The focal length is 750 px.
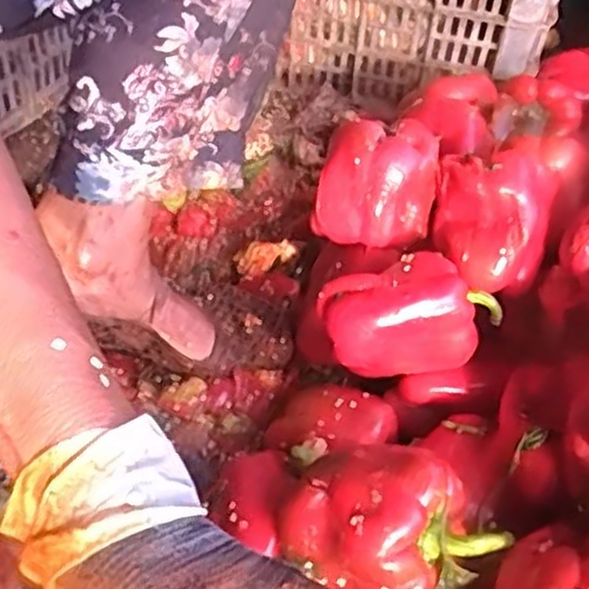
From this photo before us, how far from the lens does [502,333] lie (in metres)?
0.579

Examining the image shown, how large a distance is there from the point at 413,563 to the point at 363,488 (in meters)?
0.045

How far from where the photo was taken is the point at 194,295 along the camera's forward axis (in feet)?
2.050

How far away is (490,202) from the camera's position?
0.523 m

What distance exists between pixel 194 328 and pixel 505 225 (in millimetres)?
243

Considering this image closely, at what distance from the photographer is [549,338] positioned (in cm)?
55.0

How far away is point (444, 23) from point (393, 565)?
2.099 feet

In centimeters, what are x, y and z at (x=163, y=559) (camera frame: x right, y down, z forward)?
(-3.8, 7.8, 23.2)

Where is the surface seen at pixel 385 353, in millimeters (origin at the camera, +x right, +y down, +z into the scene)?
(63, 39, 510)

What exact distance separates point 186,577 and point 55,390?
0.080 meters

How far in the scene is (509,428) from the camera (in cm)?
47.7

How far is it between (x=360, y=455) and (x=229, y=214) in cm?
37.5

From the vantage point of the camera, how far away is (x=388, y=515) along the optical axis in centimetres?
39.3

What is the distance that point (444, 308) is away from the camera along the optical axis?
1.612 feet

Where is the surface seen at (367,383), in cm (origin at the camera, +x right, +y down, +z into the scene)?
(5.6, 6.6, 56.8)

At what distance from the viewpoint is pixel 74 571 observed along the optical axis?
235 mm

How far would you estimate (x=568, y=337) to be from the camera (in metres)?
0.537
